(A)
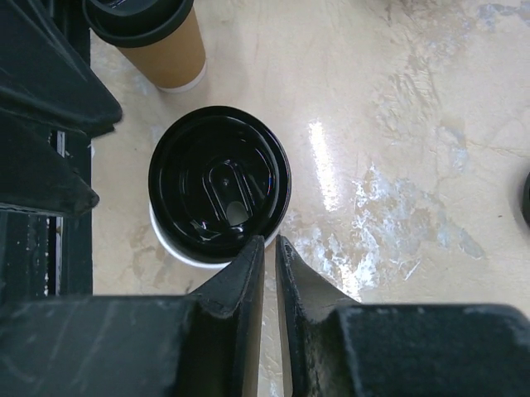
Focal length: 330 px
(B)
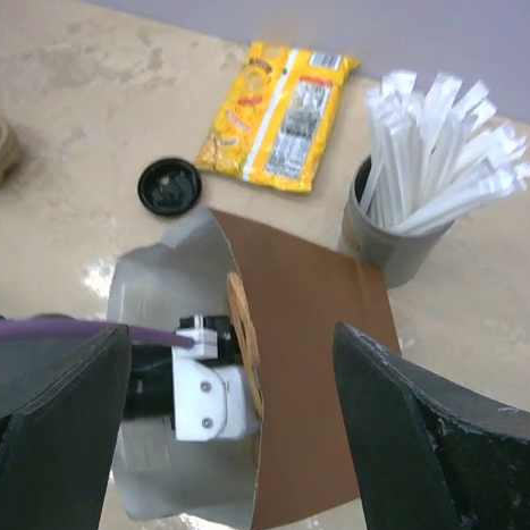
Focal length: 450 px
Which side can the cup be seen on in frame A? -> left
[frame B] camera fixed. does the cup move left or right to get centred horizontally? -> left
